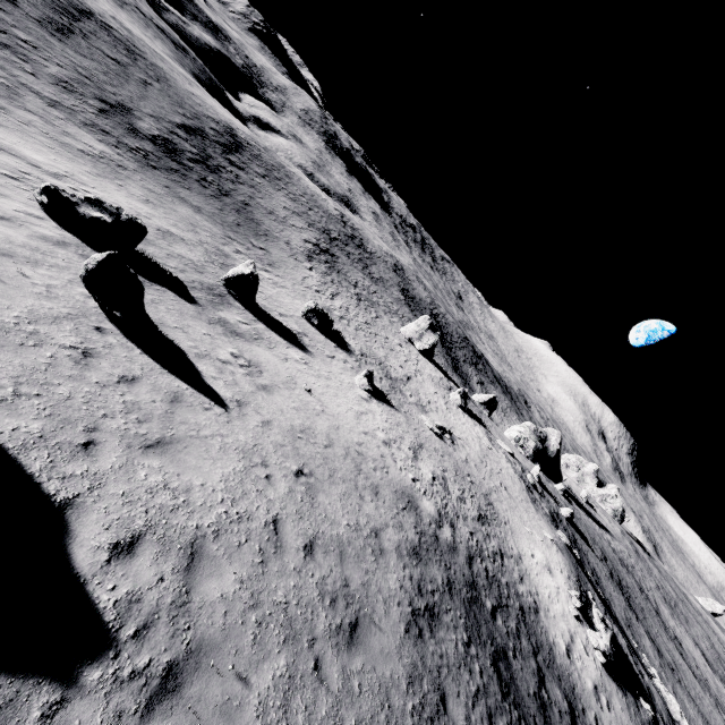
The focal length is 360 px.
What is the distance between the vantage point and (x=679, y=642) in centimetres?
4947

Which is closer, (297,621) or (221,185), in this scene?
(297,621)

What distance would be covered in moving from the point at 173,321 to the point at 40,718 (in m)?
11.0

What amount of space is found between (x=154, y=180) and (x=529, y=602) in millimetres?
37473

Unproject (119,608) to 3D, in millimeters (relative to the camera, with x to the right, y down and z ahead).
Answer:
(-3417, 3465, 5098)

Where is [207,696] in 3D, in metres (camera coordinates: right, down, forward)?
(-2.19, 4.72, 5.13)

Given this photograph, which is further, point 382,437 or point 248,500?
point 382,437

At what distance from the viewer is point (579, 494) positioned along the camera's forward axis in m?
77.0

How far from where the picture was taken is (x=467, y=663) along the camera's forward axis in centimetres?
1042

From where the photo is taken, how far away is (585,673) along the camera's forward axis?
16.7 m

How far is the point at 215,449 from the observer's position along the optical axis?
8859 millimetres

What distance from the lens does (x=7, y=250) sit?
9.59m

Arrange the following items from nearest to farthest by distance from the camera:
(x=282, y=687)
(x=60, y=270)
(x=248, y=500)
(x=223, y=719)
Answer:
(x=223, y=719) < (x=282, y=687) < (x=248, y=500) < (x=60, y=270)

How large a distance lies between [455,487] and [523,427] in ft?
144

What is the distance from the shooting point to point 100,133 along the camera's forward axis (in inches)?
1041

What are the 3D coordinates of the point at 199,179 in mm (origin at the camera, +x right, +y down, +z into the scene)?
(-16032, -18043, 35750)

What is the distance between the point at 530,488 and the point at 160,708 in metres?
39.6

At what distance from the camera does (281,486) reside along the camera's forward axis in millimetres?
9594

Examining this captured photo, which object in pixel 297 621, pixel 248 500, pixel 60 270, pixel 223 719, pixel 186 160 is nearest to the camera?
pixel 223 719

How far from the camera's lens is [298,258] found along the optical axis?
4406cm

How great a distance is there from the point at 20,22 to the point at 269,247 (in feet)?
77.9

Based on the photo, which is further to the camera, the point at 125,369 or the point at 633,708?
the point at 633,708

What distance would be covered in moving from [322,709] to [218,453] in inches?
210
